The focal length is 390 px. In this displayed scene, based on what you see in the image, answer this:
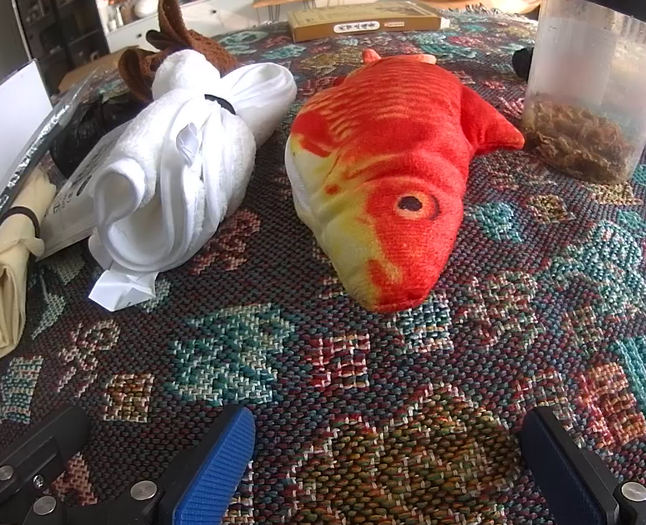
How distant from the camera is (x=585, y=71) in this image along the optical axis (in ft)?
0.485

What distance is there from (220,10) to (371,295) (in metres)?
2.934

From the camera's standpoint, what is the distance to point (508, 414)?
0.349ft

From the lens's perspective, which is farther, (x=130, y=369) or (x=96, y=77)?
(x=96, y=77)

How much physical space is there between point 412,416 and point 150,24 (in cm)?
316.4

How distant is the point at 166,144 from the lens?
0.133m

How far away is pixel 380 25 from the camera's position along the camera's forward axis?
40.4cm

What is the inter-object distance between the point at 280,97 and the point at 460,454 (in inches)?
7.94

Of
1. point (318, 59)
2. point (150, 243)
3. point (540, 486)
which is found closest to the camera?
point (540, 486)

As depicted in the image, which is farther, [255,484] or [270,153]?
[270,153]

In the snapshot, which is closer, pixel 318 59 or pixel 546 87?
pixel 546 87

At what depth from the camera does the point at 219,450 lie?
0.090 m

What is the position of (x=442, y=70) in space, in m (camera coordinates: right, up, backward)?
(0.058, 0.102, -0.178)

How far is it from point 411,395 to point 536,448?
44 mm

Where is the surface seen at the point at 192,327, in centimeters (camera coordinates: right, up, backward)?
(-5.3, -2.5, -14.8)

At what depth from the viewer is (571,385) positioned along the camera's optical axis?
107 millimetres

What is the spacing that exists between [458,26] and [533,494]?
1.750ft

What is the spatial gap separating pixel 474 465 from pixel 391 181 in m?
0.094

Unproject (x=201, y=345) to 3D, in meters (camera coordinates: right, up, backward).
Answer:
(-0.047, -0.030, -0.142)

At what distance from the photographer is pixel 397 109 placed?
5.81 inches

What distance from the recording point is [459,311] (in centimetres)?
13.5

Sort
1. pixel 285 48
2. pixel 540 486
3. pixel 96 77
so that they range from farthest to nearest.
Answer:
pixel 96 77, pixel 285 48, pixel 540 486

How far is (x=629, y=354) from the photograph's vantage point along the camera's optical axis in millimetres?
109
